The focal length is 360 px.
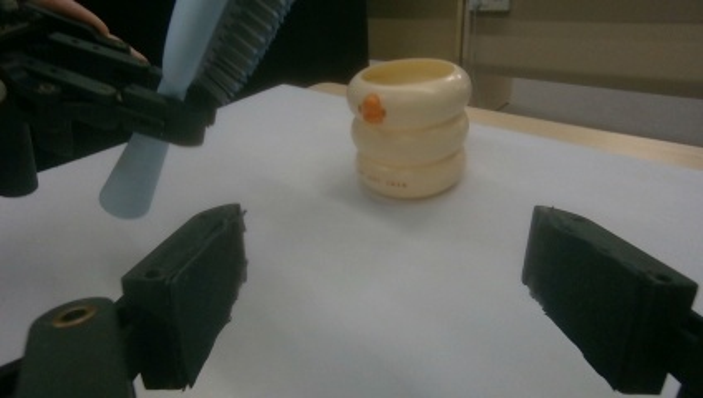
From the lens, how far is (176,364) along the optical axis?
0.216ft

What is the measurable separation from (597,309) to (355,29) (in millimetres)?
1617

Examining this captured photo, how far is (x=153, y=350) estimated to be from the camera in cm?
6.5

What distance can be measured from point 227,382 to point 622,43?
1619 millimetres

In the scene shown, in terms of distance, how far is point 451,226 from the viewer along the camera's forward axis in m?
0.287

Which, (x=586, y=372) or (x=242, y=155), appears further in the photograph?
(x=242, y=155)

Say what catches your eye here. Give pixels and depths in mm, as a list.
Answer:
- cup (408, 128): 283 mm
- brush (186, 78): 179 mm

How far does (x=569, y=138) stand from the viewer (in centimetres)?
42.2

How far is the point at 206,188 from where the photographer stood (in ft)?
1.241

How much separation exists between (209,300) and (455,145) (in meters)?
0.262

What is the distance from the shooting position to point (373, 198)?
0.331 meters

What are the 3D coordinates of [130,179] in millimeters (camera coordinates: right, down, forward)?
(-136, -12, 221)

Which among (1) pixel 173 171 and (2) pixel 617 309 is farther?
(1) pixel 173 171

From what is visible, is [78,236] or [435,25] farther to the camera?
[435,25]

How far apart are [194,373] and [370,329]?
157 mm

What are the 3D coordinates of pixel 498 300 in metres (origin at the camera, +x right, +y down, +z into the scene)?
(0.091, 0.063, 0.222)

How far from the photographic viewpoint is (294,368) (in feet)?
0.650

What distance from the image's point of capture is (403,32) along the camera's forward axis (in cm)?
180.6
